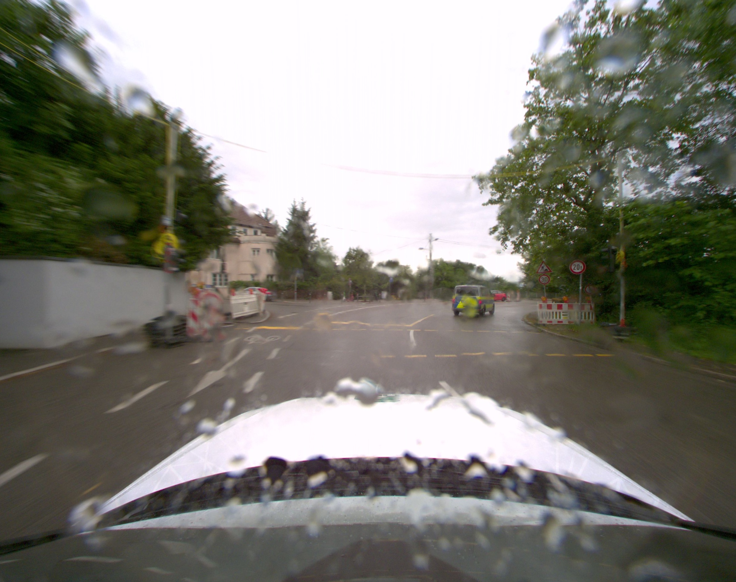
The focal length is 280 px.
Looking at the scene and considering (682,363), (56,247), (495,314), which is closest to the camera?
(682,363)

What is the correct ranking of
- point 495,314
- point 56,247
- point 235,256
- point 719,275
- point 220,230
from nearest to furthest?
1. point 56,247
2. point 719,275
3. point 220,230
4. point 495,314
5. point 235,256

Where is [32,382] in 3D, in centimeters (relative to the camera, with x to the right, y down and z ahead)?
(-537, 146, 434)

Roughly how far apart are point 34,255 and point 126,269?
2.22m

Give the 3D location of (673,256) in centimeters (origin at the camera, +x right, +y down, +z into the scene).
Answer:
(854, -91, 783)

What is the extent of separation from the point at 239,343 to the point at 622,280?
43.4ft

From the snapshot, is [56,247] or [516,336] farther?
[516,336]

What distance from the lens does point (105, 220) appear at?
7.49 m

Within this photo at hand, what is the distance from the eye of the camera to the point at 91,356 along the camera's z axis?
600 cm

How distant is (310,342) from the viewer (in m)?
7.86

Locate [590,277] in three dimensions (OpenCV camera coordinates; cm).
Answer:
(967, -51, 1226)

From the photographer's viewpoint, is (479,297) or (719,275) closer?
(719,275)

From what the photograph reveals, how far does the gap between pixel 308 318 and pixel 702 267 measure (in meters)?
13.7

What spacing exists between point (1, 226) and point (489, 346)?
1243 centimetres

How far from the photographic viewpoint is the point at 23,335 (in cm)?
630

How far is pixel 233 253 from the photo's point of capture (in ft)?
110

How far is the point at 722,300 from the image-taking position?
278 inches

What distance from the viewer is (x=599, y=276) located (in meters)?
10.9

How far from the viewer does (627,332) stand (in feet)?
28.4

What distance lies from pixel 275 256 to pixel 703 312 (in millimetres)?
34704

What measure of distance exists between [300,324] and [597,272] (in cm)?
1262

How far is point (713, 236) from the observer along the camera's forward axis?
22.7ft

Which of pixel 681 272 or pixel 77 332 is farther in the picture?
pixel 681 272
